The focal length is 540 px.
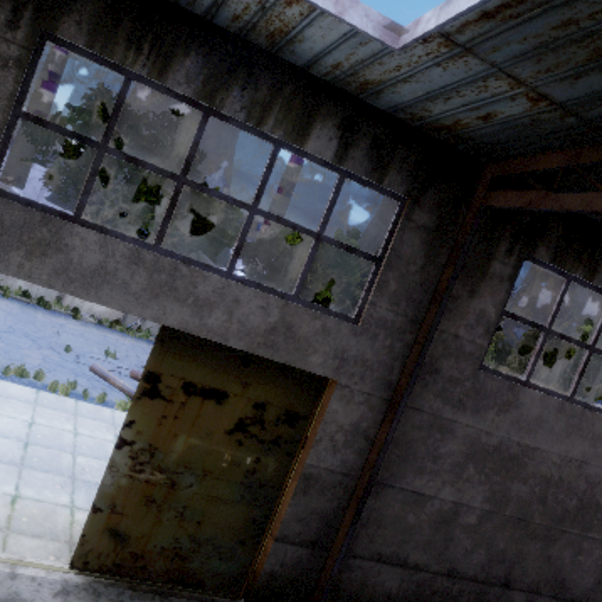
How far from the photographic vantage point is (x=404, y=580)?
989 centimetres

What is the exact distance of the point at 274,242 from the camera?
2821 centimetres

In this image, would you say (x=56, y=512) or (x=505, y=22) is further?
(x=56, y=512)

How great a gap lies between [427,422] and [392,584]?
9.54 feet

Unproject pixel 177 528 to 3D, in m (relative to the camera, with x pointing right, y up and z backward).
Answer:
(-1.93, -3.45, -8.27)

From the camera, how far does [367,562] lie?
31.2 feet

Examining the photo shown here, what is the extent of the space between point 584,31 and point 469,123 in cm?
251

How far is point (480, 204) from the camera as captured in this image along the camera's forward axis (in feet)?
28.2

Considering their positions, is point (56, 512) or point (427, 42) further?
point (56, 512)

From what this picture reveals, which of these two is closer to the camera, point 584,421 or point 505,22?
point 505,22

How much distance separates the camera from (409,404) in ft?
30.1

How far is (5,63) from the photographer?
589 cm

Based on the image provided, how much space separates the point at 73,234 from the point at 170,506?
435 centimetres

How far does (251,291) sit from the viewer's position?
25.3 ft

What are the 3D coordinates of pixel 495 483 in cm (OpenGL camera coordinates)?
(333, -317, -1021)

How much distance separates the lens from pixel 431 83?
6.74m

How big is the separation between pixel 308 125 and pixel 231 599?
7.45 metres

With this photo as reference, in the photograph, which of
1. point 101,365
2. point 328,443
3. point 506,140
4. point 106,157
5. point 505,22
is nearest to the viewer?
point 505,22

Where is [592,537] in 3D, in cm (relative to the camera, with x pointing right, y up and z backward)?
(548, -448, -1143)

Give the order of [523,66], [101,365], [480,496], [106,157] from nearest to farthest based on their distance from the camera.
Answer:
1. [523,66]
2. [480,496]
3. [101,365]
4. [106,157]

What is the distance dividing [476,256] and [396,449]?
3408 millimetres

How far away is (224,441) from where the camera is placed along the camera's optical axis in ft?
27.1

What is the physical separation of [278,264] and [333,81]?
21652 millimetres
